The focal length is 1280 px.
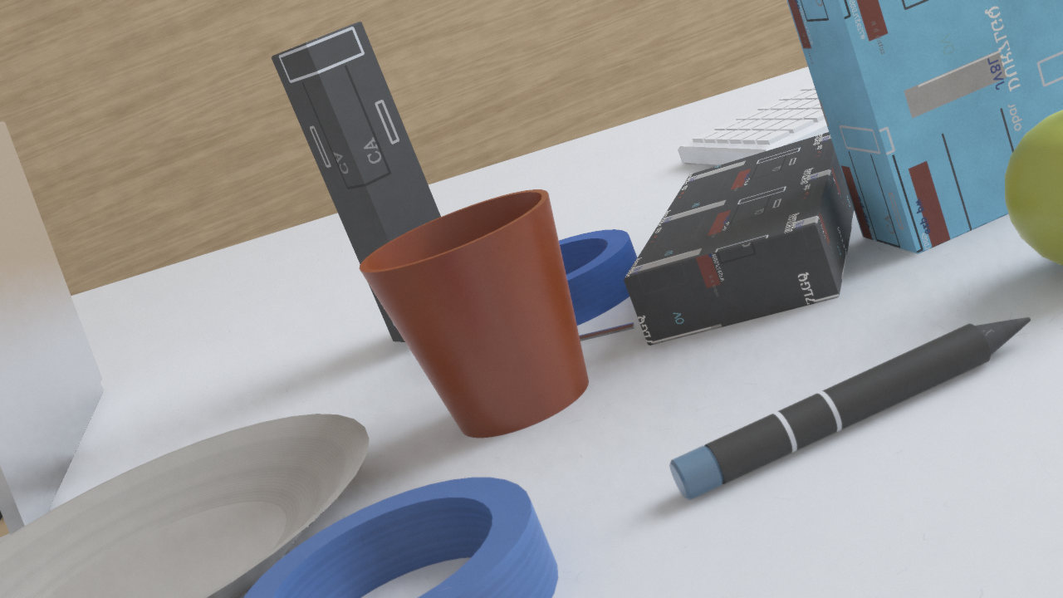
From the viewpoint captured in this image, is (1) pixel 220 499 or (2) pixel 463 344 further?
(1) pixel 220 499

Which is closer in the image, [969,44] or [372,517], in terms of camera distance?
[372,517]

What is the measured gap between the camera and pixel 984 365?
1.429 feet

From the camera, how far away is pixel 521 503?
1.342 feet

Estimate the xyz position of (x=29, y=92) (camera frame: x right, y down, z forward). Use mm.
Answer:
(-1280, -526, 3260)

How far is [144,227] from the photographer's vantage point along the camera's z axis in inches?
132.61

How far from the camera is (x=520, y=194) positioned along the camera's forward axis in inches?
22.67

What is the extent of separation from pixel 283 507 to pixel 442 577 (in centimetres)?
13.6

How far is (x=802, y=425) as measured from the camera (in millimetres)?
421

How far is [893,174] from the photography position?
555 millimetres

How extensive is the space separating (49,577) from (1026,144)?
0.446m

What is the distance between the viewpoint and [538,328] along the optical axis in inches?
20.98

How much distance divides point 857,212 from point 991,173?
0.220 ft

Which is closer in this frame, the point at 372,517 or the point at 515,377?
the point at 372,517

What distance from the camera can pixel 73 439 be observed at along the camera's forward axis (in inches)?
31.63

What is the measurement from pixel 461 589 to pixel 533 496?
0.108 metres

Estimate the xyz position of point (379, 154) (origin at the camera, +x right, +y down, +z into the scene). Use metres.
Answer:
(-0.085, -0.081, 0.711)
